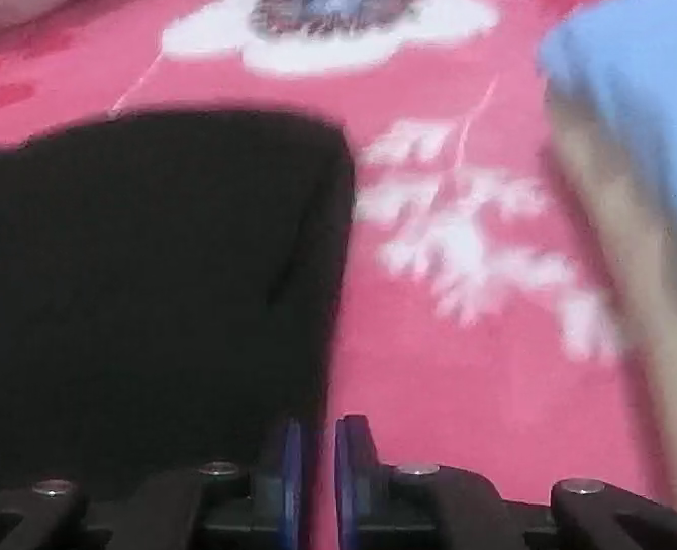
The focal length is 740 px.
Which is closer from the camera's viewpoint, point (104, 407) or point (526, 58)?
point (104, 407)

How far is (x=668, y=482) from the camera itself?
0.588ft

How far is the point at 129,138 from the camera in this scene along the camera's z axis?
0.324 meters

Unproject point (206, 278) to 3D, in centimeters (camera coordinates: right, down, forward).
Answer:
(-4.2, 0.1, 24.2)

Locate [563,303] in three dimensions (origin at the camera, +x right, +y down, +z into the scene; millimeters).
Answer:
(74, 10, 242)

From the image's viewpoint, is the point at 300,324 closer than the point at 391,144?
Yes

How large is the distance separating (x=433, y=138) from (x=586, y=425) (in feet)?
0.611

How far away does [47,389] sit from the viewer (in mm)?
208

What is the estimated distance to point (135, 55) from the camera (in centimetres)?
50.8

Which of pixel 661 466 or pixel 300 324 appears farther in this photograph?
pixel 300 324

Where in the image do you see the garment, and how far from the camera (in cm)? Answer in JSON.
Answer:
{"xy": [83, 289], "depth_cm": 24.4}

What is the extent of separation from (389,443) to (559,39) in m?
0.182

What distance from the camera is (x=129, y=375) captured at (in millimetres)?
210

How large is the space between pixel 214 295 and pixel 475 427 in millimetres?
90

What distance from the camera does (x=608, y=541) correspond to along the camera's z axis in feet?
0.245

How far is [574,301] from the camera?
0.797 ft

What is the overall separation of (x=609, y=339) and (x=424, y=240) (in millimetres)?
81

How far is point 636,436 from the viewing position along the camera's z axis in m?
0.194
